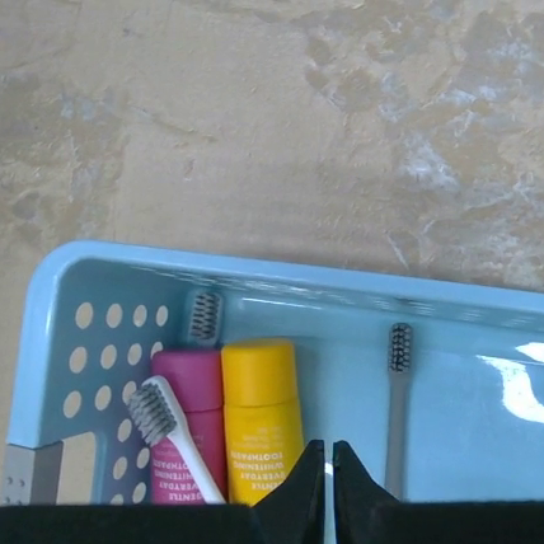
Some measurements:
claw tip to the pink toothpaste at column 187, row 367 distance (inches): 3.4
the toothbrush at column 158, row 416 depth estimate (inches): 7.9
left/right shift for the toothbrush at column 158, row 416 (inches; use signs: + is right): -2.5
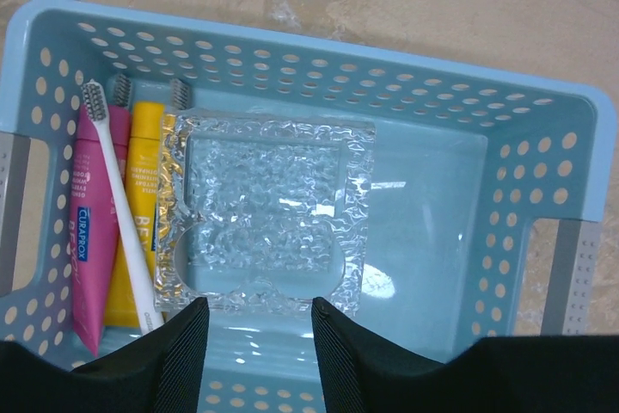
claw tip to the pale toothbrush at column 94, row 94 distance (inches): 5.6
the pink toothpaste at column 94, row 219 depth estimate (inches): 8.6
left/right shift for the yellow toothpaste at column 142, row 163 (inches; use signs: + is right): -2.8
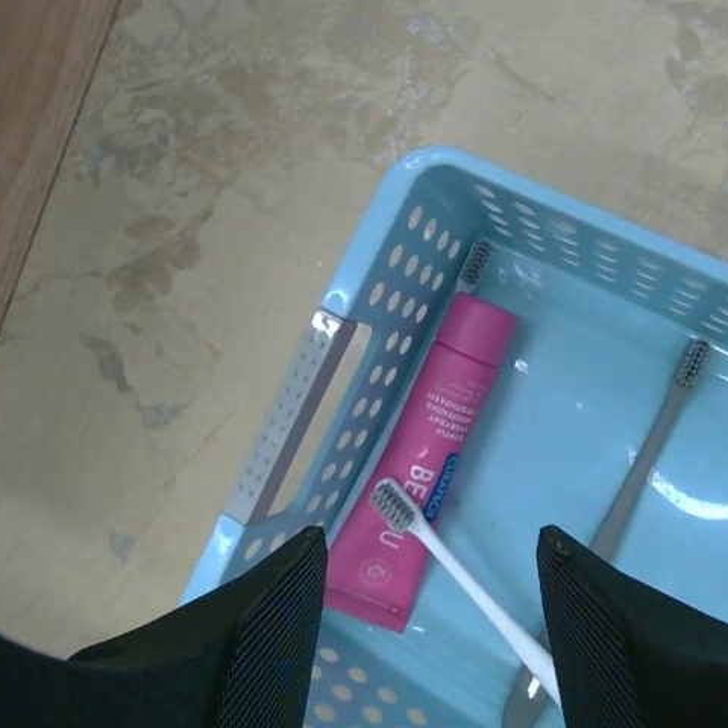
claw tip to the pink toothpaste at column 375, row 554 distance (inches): 5.7
